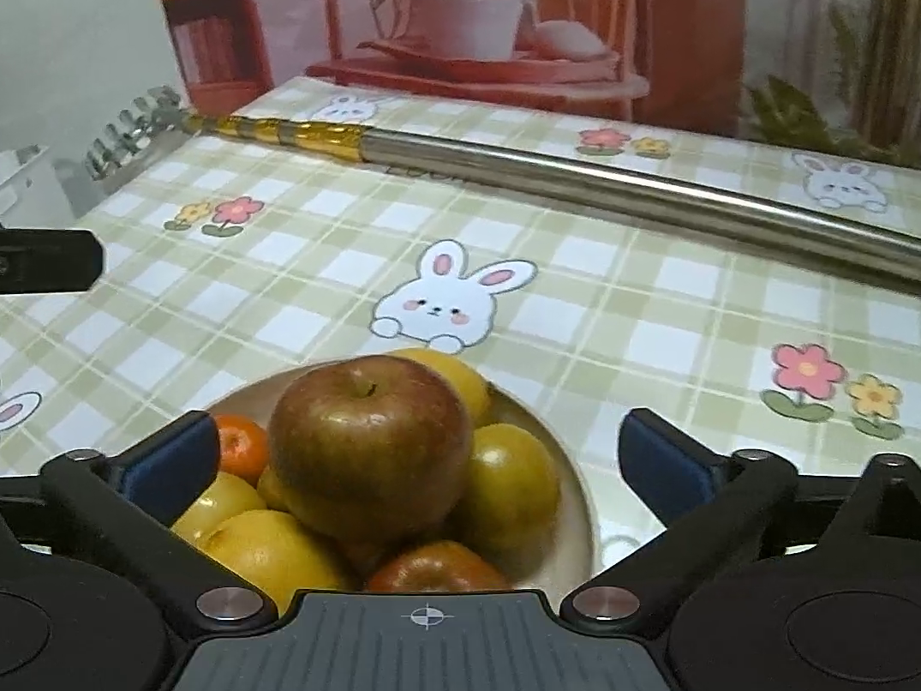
Question: Does the brown apple @ x=370, y=442 stretch wider than 10 centimetres?
[A] No [B] Yes
Answer: A

Question: Which one is deeper in the image, the big yellow fruit @ x=270, y=550 or the white container @ x=18, y=187?
[A] the big yellow fruit [B] the white container
Answer: B

Question: Between the brown apple @ x=370, y=442 and the white container @ x=18, y=187, how far is it?
[A] 547.7 centimetres [B] 123.1 centimetres [C] 259.7 centimetres
Answer: B

Question: What depth would a depth sensor at the camera report for the brown apple @ x=370, y=442?
[A] 17.9 centimetres [B] 86.2 centimetres [C] 30.2 centimetres [D] 51.0 centimetres
Answer: A

